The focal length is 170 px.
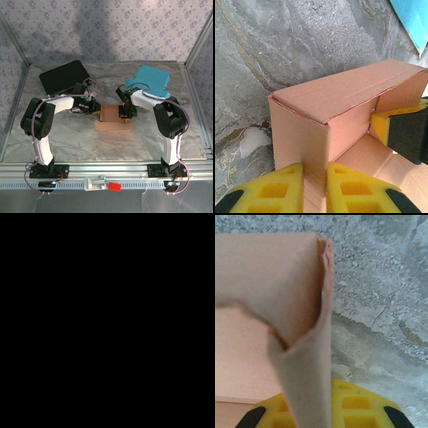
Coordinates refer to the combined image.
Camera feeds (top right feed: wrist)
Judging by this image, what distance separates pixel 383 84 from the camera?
11.5cm

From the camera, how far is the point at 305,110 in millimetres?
78

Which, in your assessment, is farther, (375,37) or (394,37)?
(394,37)

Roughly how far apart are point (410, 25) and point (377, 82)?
0.641 ft

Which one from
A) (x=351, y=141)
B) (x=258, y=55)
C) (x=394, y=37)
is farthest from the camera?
(x=394, y=37)

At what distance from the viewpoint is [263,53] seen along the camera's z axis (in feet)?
0.324

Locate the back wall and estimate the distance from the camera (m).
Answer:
[353,88], 0.104 m

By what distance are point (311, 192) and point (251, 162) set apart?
42 millimetres

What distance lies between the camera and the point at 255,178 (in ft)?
0.370

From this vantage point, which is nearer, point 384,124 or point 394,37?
point 384,124

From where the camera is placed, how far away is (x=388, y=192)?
62 mm

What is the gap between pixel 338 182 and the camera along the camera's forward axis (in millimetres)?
68

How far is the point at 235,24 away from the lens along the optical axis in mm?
84

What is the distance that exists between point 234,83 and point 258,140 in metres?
0.039

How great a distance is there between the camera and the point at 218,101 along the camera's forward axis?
85 mm

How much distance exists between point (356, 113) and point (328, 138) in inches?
4.56

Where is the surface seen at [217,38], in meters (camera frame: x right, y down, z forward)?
(-0.049, -0.032, 0.079)

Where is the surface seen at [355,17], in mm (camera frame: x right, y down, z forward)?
(31, -82, 162)
